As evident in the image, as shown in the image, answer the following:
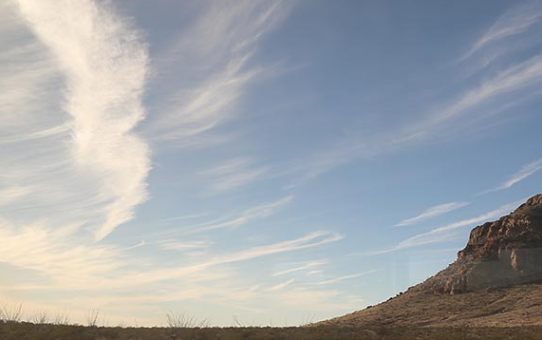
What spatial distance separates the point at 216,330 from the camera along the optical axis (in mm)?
44132

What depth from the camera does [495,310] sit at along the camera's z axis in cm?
7640

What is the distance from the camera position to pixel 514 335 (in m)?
39.9

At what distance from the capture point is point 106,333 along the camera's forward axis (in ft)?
129

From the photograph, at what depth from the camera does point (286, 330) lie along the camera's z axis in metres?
46.7

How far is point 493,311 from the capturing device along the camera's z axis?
249ft

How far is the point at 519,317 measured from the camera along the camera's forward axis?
6849cm
